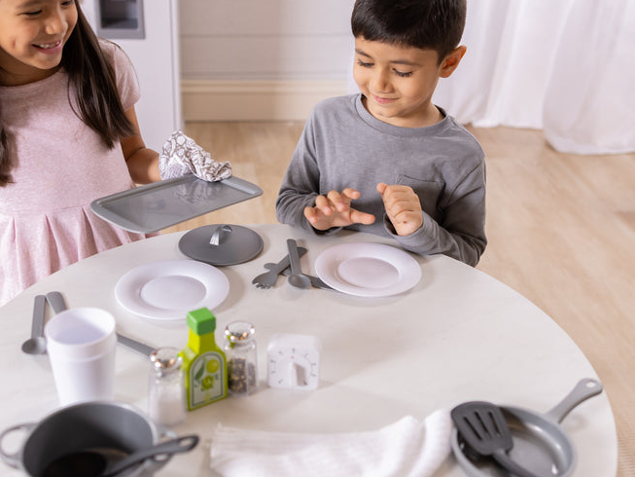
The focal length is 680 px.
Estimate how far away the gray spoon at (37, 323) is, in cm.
90.7
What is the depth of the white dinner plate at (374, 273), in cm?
109.2
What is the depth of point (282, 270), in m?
1.053
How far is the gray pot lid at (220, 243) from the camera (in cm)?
114.0
